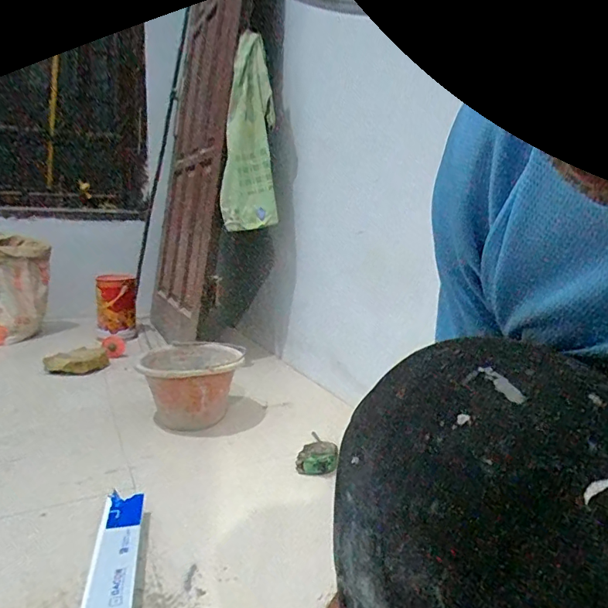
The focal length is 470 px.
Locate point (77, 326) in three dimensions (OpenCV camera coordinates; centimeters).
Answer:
(-97.7, 9.5, 204.5)

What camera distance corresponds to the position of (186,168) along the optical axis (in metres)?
1.791

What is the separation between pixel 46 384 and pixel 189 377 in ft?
1.989

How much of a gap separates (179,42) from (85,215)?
0.811 metres

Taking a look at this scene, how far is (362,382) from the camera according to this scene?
1286mm

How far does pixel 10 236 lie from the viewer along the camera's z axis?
1805 millimetres

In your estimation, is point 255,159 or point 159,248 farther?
point 159,248

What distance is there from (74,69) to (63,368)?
115.0 centimetres

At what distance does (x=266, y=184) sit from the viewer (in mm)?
1447

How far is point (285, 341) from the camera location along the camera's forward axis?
65.43 inches

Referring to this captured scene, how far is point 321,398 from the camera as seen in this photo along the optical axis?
1312 millimetres

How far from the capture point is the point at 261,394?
134.7 cm

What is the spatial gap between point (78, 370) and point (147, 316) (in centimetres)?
52.3

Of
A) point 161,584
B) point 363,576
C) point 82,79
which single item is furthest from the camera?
point 82,79

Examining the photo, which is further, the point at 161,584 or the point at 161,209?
the point at 161,209

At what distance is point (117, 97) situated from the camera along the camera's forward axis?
6.832 ft

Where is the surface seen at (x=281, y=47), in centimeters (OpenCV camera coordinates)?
(-6.5, -75.3, 139.1)

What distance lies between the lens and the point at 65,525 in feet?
2.617

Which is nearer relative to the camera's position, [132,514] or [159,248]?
[132,514]

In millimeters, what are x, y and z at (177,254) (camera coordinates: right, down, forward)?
(-543, -214, 2035)

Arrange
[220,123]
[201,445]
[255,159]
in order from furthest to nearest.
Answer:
1. [220,123]
2. [255,159]
3. [201,445]

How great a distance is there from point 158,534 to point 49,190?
1.625 m

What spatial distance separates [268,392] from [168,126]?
1226 mm
